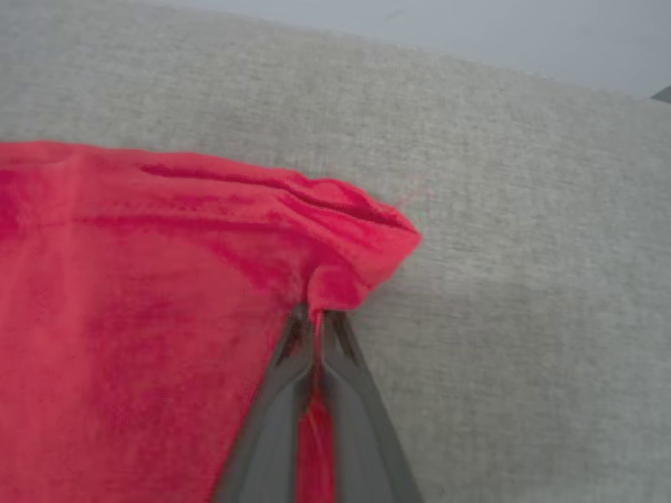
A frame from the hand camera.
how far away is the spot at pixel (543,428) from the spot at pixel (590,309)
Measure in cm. 5.3
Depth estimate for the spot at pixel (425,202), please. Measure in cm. 14.9
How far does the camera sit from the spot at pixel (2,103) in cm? 12.8
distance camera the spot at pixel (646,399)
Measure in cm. 14.6
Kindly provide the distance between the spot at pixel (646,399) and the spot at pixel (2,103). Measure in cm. 29.2
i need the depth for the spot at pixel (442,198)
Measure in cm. 15.0
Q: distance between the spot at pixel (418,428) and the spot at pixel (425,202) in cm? 8.7
